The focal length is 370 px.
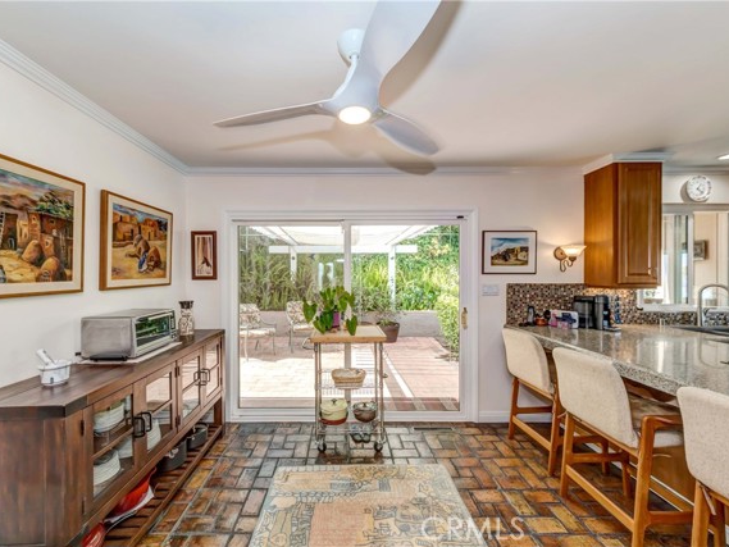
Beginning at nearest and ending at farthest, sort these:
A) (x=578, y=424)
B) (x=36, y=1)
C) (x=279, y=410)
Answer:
1. (x=36, y=1)
2. (x=578, y=424)
3. (x=279, y=410)

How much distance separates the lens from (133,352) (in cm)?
201

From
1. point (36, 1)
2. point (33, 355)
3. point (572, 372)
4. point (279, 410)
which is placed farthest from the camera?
point (279, 410)

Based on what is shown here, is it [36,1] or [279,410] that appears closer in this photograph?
[36,1]

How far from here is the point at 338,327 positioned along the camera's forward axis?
9.55ft

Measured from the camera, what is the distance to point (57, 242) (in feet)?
6.00

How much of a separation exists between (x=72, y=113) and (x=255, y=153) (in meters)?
1.19

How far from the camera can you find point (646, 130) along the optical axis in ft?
8.33

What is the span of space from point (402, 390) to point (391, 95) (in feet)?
8.79

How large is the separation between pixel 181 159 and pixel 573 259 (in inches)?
139

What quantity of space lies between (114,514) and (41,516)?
2.27ft

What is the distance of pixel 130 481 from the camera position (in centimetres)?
180

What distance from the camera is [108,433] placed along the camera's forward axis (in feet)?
5.53

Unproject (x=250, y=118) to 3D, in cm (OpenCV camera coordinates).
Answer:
(-45, -61, 145)

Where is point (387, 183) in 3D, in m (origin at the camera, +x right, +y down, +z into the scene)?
(0.21, -0.82, 3.41)

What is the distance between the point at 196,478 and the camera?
2.45 meters

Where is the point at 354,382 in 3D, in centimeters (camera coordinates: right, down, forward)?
(-8, 82, 282)

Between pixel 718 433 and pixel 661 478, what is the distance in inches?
45.2

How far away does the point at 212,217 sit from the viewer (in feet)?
11.0

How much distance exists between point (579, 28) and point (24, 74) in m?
2.41

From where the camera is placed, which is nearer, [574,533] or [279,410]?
[574,533]

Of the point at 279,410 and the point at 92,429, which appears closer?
the point at 92,429

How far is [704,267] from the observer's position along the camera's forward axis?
11.8ft
